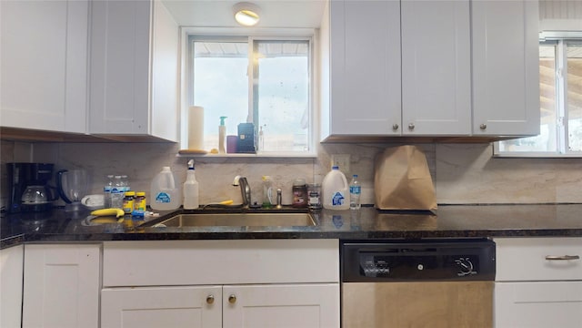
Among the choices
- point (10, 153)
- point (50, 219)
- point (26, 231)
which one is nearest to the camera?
point (26, 231)

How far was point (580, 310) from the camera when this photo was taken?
41.9 inches

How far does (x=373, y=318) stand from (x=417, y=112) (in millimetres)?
1022

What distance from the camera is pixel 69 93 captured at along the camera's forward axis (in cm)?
125

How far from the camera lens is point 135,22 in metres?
1.32

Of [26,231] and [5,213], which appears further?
[5,213]

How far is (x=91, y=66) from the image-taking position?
1319mm

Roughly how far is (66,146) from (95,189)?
34cm

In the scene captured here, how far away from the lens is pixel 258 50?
1.84 m

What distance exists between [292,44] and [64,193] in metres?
1.75

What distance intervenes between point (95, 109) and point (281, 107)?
1080 mm

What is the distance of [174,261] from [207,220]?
1.82 feet

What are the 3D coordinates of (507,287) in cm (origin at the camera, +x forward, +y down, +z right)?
(105, 50, 88)

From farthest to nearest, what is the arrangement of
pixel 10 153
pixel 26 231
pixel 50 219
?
pixel 10 153 → pixel 50 219 → pixel 26 231

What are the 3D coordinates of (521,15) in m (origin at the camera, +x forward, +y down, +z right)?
(1.41, -0.81, 1.26)

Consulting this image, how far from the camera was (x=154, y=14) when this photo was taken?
1357 mm

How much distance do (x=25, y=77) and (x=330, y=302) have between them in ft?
5.14

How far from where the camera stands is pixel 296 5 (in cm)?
150

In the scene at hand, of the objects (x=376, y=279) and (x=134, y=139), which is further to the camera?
(x=134, y=139)

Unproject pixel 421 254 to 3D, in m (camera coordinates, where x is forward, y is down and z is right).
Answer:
(1.02, 0.36, 0.52)

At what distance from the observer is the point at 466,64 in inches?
54.9

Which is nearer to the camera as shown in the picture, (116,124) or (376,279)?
(376,279)

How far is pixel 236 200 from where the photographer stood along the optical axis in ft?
5.60
